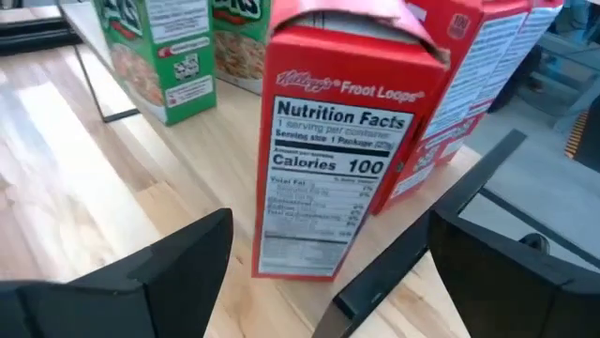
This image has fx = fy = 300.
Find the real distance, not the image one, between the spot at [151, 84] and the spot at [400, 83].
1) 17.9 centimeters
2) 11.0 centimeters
1

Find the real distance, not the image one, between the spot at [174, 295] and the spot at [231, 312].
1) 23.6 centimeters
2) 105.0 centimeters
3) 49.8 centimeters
1

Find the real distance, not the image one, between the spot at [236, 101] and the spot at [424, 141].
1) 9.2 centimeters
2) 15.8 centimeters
2

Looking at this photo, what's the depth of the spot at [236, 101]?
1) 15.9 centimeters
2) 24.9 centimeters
2

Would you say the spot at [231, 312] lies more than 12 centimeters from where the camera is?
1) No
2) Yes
2

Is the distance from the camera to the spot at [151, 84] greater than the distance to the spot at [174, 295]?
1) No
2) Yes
2

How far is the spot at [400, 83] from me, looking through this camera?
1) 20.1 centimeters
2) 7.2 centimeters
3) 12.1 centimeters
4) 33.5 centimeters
2

